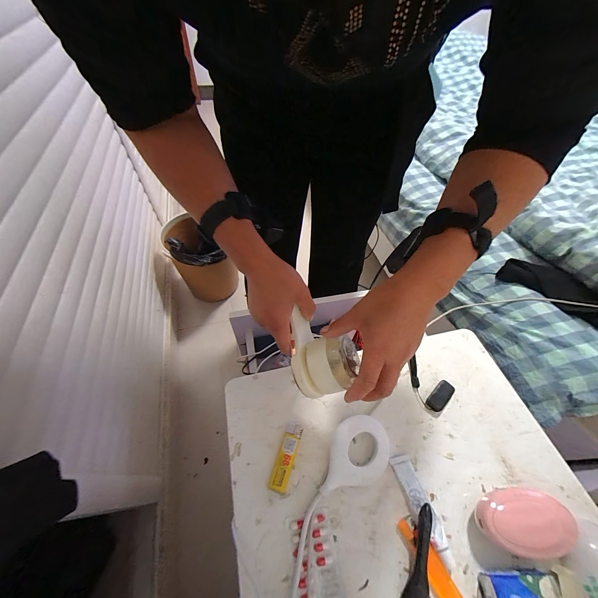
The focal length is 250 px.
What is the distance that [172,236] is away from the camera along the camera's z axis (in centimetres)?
89.1

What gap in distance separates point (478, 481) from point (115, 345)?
693mm

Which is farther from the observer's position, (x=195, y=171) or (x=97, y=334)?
(x=97, y=334)

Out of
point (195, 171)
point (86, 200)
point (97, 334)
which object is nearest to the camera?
point (195, 171)

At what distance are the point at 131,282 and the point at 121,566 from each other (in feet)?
2.063

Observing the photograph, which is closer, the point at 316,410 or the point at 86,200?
the point at 316,410

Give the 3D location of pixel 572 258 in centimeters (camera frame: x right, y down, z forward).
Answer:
(57.5, -8.5, 53.4)

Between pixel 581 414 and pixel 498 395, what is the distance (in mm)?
147

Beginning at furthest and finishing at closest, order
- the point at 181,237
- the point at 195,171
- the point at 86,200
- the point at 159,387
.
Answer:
the point at 181,237 → the point at 159,387 → the point at 86,200 → the point at 195,171

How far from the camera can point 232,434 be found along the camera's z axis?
0.369 metres

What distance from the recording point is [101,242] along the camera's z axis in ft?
1.902

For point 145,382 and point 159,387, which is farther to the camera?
point 159,387

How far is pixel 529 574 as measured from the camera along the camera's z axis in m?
0.286

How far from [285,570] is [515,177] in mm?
485

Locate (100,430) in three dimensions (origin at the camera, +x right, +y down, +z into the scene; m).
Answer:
(-0.355, 0.236, 0.455)

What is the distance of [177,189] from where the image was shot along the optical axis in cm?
30.4

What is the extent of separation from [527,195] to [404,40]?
191mm

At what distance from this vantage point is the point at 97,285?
1.730 ft

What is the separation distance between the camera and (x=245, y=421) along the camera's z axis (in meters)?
0.379

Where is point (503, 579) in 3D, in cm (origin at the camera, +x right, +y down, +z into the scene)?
(22.7, 31.2, 28.2)

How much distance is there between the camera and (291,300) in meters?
0.307

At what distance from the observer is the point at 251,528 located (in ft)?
1.016

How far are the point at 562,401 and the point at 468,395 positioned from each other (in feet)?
0.584
